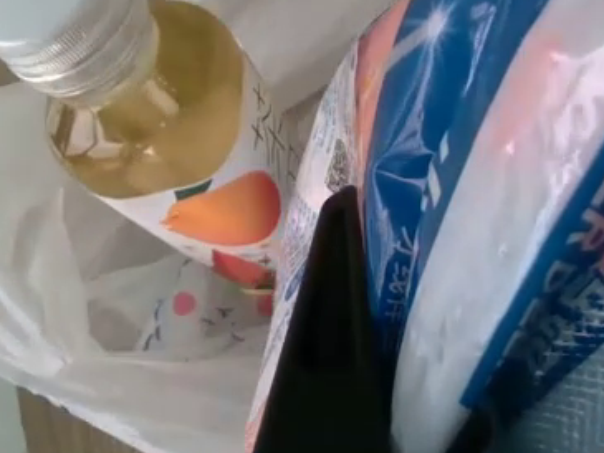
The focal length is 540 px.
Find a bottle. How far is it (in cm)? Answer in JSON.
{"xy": [167, 133], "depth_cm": 14.8}
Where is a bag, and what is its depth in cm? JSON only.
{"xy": [71, 328], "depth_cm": 20.1}
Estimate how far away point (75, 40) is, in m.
0.125
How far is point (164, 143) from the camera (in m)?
0.150
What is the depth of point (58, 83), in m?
0.133
